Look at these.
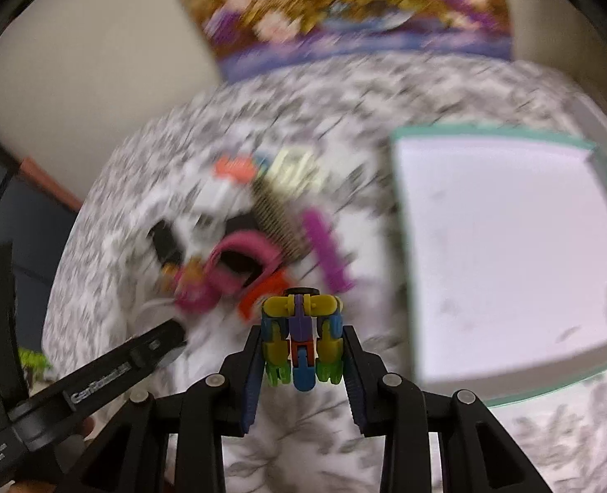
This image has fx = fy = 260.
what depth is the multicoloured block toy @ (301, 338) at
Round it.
Roughly 10 centimeters.
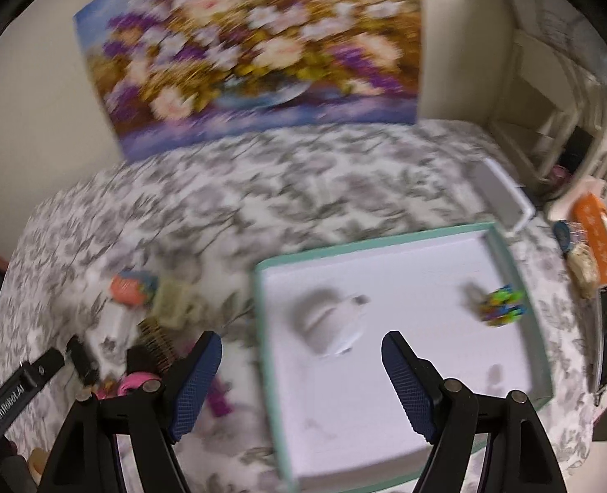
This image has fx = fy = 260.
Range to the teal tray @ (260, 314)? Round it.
Roughly 22 centimeters.
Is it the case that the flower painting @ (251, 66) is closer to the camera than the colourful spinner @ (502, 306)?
No.
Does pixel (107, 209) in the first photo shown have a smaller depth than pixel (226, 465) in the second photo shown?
No.
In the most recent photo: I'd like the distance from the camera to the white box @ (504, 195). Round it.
Roughly 27 centimeters.
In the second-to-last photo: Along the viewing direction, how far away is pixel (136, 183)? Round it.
Roughly 41 centimeters.
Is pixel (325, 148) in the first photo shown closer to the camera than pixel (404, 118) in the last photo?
Yes.
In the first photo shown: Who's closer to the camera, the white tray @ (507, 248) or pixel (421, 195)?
The white tray @ (507, 248).
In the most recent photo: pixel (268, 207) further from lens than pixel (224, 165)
No.
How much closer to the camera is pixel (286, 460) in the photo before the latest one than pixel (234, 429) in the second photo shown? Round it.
4 centimeters.
